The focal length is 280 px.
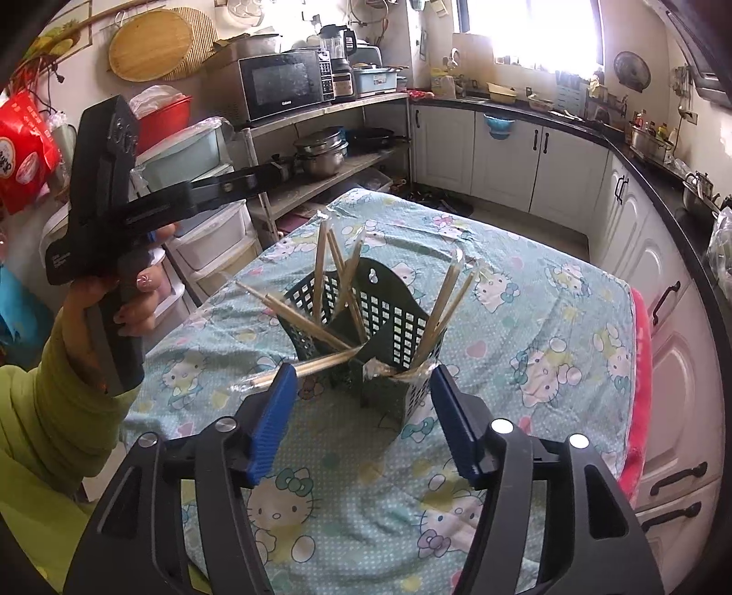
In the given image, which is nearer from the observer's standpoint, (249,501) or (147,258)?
(147,258)

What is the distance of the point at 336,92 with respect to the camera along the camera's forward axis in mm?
1039

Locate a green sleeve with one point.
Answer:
(59, 412)

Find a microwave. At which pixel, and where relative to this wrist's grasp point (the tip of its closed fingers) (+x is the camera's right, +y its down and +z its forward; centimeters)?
(284,89), offset (-30.6, -84.7, 69.6)

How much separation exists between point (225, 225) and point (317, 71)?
0.771 m

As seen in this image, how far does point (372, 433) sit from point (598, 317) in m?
0.429

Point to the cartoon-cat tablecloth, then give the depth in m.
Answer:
[549,321], 0.381 m

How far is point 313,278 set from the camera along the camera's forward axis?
0.337 meters

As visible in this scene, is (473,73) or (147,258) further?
(473,73)

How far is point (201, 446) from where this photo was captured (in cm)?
6.6

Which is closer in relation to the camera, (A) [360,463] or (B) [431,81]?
(A) [360,463]

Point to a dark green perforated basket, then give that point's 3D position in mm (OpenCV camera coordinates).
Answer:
[389,321], at (27, 21, 295)

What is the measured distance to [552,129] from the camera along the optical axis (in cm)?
104.9

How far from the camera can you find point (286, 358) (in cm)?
38.7

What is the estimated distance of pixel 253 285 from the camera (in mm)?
516

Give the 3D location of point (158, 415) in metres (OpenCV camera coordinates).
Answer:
(-0.324, 0.181, 0.327)

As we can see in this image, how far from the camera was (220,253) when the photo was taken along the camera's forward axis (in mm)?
962

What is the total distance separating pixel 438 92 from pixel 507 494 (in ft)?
7.121

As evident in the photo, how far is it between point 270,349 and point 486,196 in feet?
5.610

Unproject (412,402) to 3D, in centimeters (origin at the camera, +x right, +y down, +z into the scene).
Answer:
(5.2, 10.7, 28.1)

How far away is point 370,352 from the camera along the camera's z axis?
0.285 meters
